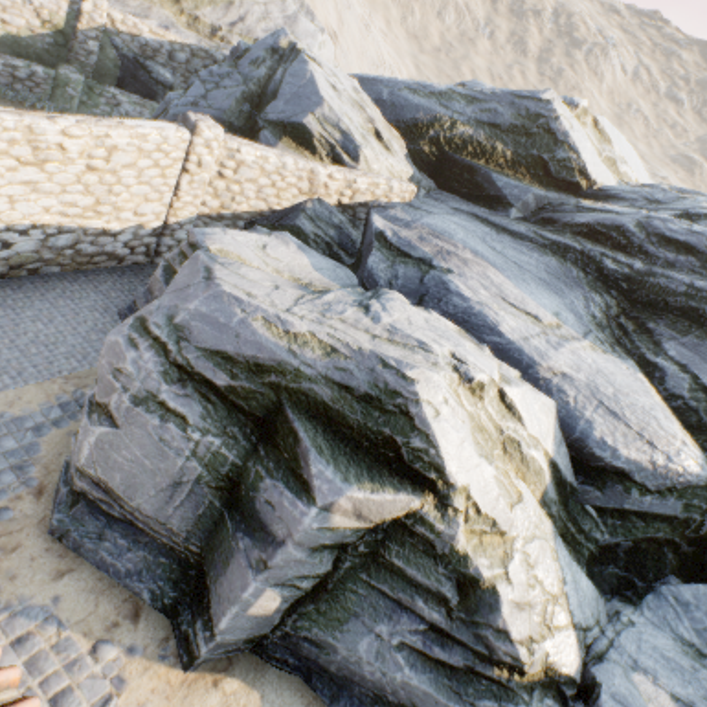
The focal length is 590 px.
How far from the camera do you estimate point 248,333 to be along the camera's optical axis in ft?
22.7

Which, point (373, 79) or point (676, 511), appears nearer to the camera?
point (676, 511)

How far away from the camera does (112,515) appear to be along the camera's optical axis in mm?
7319

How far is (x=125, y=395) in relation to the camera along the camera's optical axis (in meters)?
7.00

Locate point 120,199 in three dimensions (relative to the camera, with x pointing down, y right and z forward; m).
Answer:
(-2.96, -4.36, 11.12)

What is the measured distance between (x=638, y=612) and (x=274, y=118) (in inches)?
503

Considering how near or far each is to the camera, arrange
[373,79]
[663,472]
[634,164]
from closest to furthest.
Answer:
[663,472]
[373,79]
[634,164]

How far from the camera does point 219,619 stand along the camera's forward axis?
21.8 ft

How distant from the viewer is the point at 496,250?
1354 centimetres

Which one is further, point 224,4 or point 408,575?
point 224,4

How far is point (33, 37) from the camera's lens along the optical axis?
655 inches

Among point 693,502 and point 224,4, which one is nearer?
point 693,502

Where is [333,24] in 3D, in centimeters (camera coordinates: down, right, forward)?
(-4159, -245, 7058)

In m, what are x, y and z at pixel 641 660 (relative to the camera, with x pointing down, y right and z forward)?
(3.74, 3.58, 7.44)

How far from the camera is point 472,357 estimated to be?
7.93 metres

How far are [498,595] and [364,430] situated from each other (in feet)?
7.62

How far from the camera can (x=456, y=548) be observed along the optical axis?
6784 mm

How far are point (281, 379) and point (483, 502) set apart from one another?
2.72 metres

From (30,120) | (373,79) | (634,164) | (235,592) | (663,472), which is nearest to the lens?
(235,592)

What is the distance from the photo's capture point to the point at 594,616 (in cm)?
784

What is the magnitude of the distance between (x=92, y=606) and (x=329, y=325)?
4030mm

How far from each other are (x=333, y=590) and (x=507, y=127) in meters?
15.4

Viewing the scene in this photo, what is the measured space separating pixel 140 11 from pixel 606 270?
1828 cm
